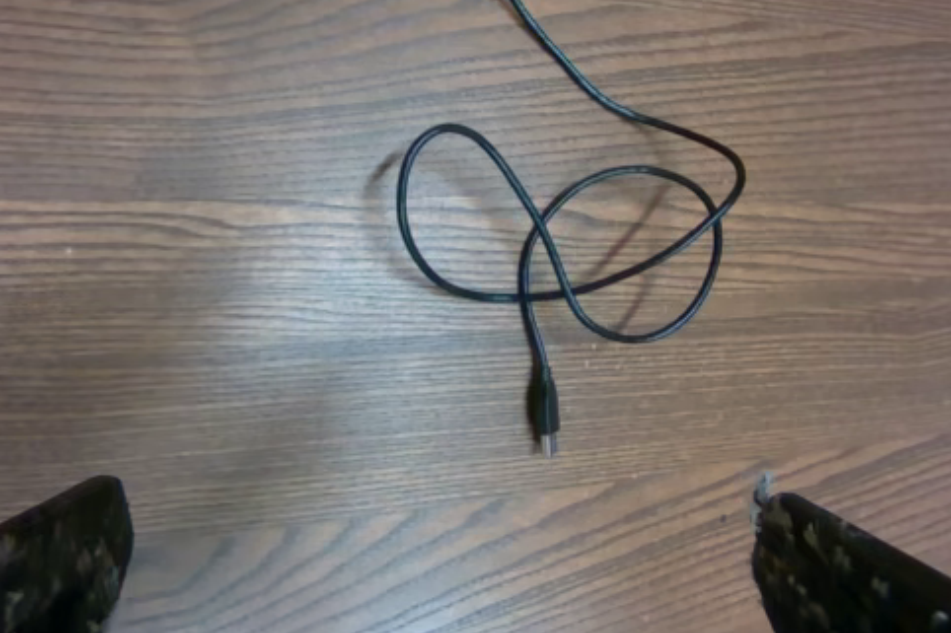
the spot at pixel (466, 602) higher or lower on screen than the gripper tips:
Lower.
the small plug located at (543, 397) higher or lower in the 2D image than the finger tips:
Higher.
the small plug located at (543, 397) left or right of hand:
Right.
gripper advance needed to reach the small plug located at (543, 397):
221 millimetres.
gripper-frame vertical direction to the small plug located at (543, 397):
Down.
